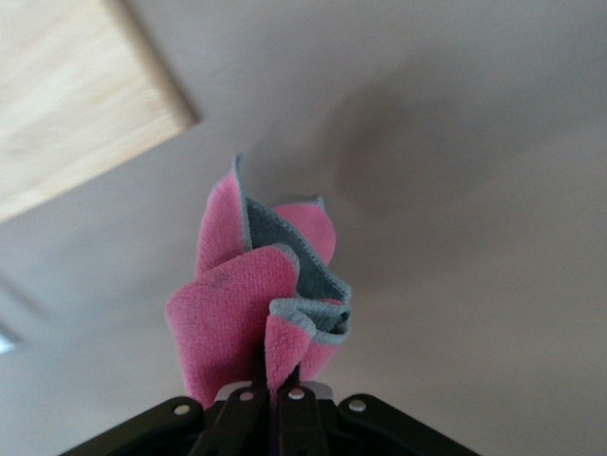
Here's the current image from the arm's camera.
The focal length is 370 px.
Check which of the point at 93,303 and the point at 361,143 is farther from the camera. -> the point at 93,303
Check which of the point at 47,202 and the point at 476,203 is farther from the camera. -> the point at 47,202
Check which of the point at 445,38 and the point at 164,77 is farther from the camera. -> the point at 164,77
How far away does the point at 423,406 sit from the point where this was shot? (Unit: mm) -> 448 millimetres
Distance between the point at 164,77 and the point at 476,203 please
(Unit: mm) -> 258 millimetres
